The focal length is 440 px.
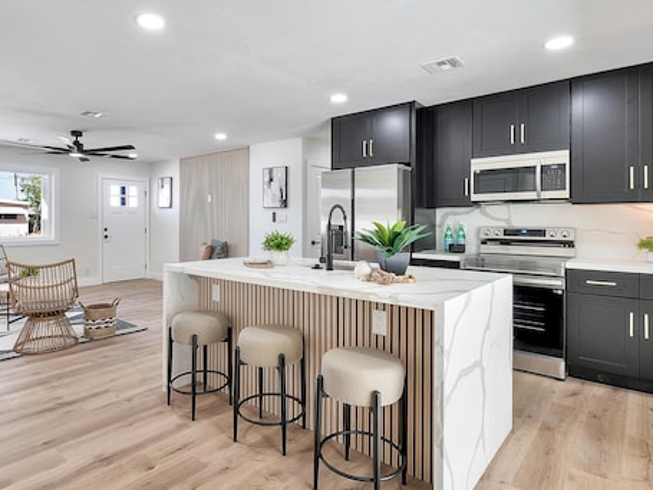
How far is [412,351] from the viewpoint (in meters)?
2.27

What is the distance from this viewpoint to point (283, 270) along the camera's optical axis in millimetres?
2729

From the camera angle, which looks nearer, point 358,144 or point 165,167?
point 358,144

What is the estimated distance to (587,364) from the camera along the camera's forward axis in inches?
146

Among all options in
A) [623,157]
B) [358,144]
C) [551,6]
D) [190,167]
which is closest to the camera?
[551,6]

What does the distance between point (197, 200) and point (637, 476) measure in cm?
674

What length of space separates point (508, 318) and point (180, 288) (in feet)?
7.04

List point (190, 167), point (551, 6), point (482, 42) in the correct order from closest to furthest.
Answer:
point (551, 6)
point (482, 42)
point (190, 167)

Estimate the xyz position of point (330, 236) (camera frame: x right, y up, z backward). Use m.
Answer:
(0.01, 0.06, -2.69)

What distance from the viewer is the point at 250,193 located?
6.71 m

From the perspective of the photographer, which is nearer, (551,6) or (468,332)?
(468,332)

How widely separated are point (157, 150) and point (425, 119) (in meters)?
4.44

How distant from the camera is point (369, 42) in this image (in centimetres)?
287

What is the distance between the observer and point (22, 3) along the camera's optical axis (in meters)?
2.12

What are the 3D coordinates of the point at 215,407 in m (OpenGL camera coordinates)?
(-0.74, -1.07, -2.89)

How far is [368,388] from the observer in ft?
6.29

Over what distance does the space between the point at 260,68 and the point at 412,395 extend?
2492 mm

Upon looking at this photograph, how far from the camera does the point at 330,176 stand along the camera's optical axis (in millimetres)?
4854

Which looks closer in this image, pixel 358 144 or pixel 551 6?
pixel 551 6

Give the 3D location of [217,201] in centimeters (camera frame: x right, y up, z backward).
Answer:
(-187, 73, -727)

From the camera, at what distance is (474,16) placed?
8.41 ft

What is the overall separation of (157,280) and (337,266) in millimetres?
6355

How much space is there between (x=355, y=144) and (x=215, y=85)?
5.75ft
